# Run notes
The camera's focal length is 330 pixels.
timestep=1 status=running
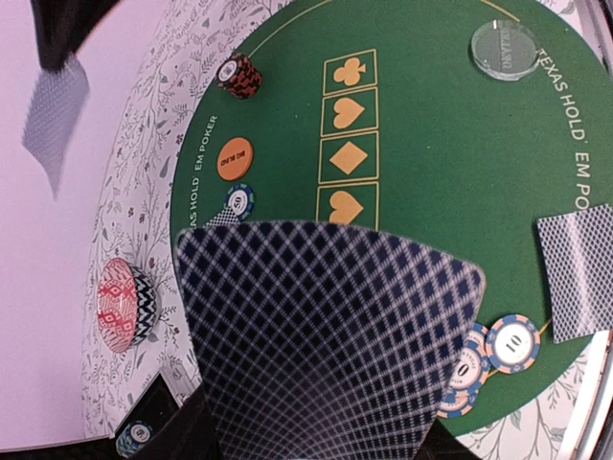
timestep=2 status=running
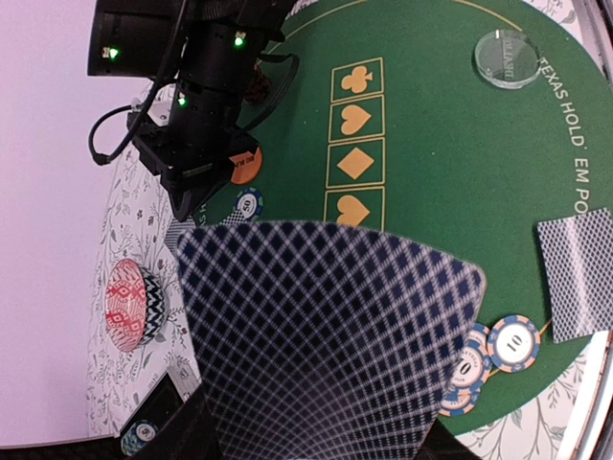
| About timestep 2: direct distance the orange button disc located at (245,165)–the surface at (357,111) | 13.5 cm |
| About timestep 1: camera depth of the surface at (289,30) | 34.2 cm |
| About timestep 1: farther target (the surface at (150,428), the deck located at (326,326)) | the surface at (150,428) |
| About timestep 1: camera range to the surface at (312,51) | 31.7 cm |
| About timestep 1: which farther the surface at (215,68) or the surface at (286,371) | the surface at (215,68) |
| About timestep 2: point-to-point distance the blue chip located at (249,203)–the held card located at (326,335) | 28.6 cm |
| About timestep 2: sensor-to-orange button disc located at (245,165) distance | 35.0 cm |
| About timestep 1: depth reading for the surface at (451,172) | 22.6 cm |
